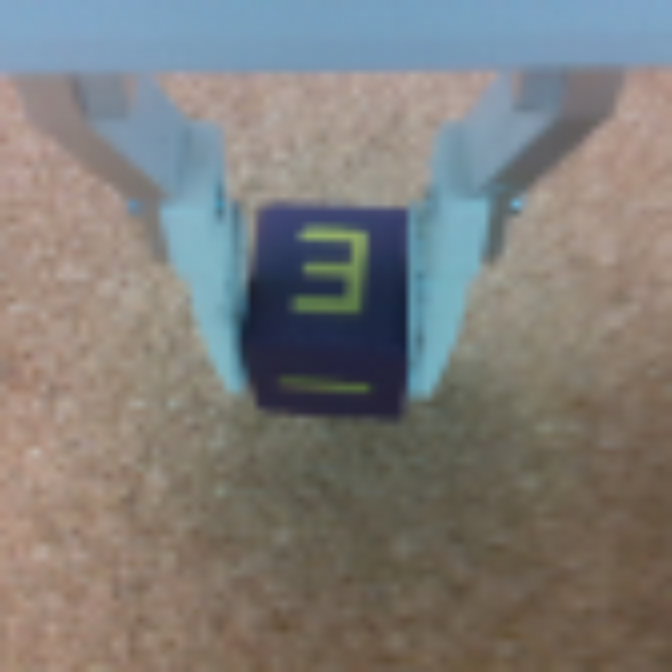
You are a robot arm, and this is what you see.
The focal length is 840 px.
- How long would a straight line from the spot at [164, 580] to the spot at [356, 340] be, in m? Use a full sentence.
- Going straight from the spot at [164, 580] to the spot at [356, 340] covers 0.081 m.
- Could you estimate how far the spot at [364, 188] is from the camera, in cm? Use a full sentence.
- Seen from the camera, the spot at [364, 188] lies at a depth of 26.9 cm.
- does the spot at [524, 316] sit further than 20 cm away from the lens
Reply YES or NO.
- YES.
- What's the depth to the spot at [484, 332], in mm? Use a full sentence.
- The spot at [484, 332] appears at a camera distance of 238 mm.
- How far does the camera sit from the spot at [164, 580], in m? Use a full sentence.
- The spot at [164, 580] sits 0.207 m from the camera.
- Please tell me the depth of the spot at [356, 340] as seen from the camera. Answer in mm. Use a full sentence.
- The distance from the camera to the spot at [356, 340] is 177 mm.
